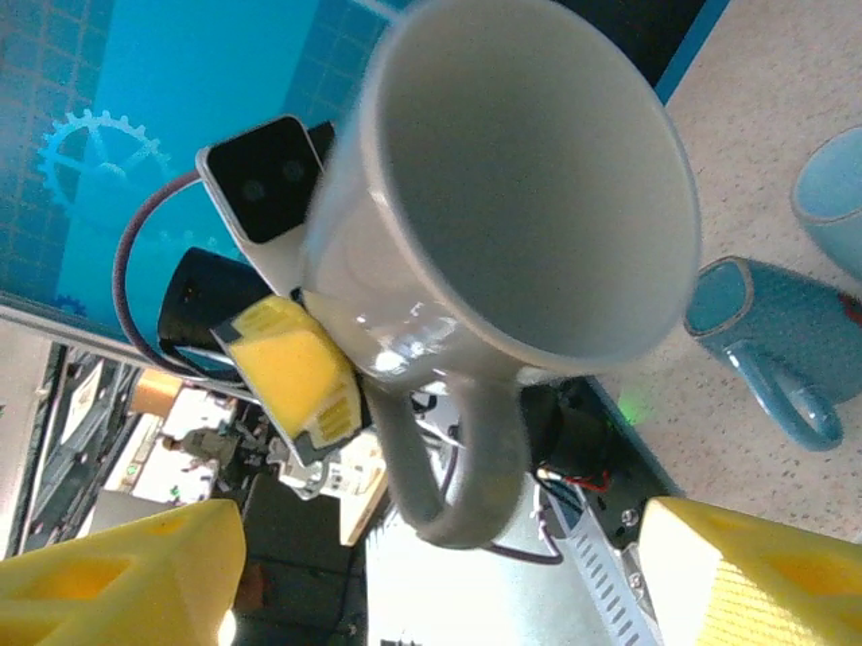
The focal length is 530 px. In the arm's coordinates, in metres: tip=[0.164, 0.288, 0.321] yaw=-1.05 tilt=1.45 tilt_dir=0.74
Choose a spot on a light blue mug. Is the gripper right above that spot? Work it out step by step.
Light blue mug: at (788, 330)
Going straight down, the gripper lands: right of the image
Error right in the image ≈ 0.000 m
Error up in the image ≈ 0.182 m
Image right, in the arm's axes = (cos(yaw), sin(yaw)) = (cos(-1.05), sin(-1.05)) = (0.498, -0.867)
Image up, in the arm's axes = (-sin(yaw), cos(yaw)) = (0.867, 0.498)
Move = error right × image right + error up × image up = 0.000 × (0.498, -0.867) + 0.182 × (0.867, 0.498) = (0.158, 0.091) m
New position = tip + move = (0.164, 0.288) + (0.158, 0.091) = (0.322, 0.379) m
Distance to move = √(0.158² + 0.091²) = 0.182 m
Lined up (within 0.02 m)? 0.182 ≥ 0.02, so no
